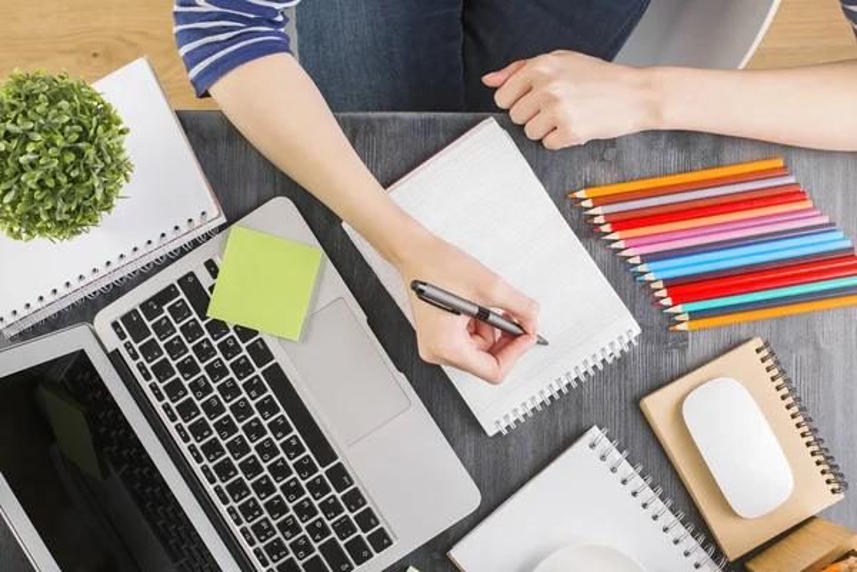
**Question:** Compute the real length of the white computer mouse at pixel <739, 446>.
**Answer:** roughly 11.3 cm

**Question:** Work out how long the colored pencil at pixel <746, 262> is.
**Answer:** roughly 17.4 cm

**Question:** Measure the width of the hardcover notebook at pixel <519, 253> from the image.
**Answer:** roughly 14.9 cm

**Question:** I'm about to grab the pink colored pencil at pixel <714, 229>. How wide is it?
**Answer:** roughly 0.7 cm

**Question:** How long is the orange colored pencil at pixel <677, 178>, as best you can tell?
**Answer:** roughly 17.4 cm

